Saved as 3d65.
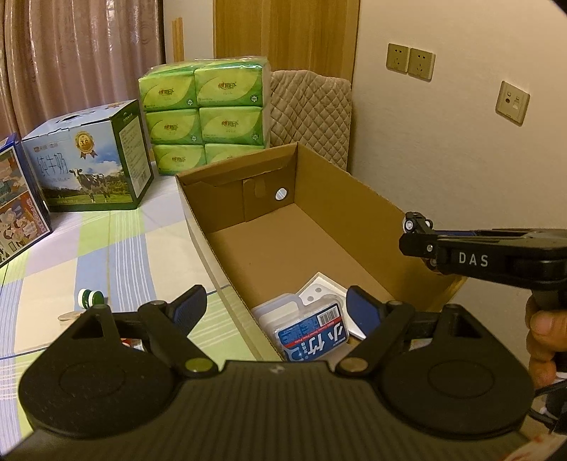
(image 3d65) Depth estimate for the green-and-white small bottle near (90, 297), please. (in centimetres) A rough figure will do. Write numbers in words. thirty centimetres
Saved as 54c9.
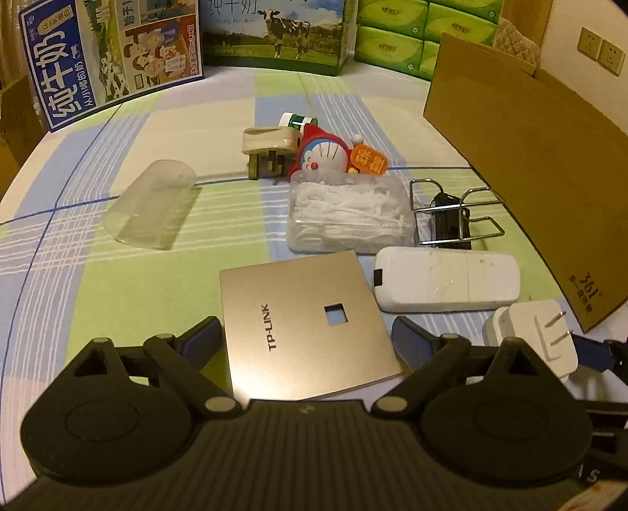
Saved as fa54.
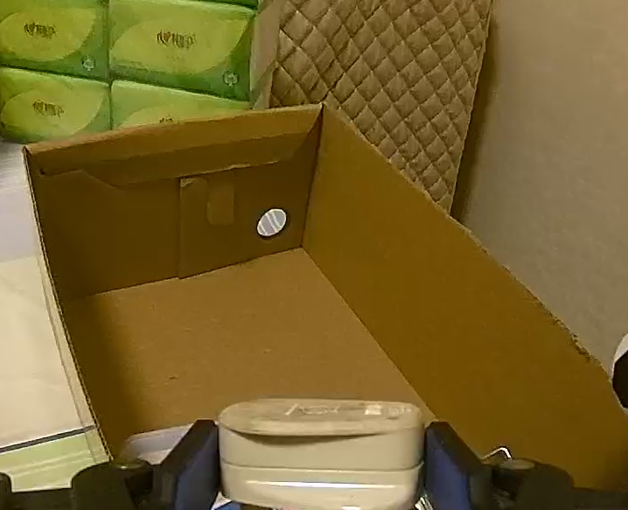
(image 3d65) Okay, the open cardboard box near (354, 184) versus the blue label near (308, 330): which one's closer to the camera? the blue label
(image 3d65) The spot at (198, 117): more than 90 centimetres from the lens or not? no
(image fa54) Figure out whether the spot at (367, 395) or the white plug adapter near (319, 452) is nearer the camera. the white plug adapter near (319, 452)
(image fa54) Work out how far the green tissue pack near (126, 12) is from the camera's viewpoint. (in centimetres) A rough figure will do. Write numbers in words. fifty-one centimetres
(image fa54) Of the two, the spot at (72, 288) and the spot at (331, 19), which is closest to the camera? the spot at (72, 288)
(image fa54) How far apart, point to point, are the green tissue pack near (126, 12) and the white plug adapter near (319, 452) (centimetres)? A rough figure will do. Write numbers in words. forty-eight centimetres
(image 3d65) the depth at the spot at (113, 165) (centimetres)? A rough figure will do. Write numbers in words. forty-two centimetres
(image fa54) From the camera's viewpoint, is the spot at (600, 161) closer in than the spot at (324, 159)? no
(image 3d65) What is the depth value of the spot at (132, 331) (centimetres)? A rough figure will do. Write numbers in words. nine centimetres
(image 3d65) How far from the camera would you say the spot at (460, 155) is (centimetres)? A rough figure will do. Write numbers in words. sixty centimetres
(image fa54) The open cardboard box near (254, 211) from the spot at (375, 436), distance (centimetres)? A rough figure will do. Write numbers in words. thirty-seven centimetres
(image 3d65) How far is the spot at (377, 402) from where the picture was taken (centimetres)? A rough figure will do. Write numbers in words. five centimetres
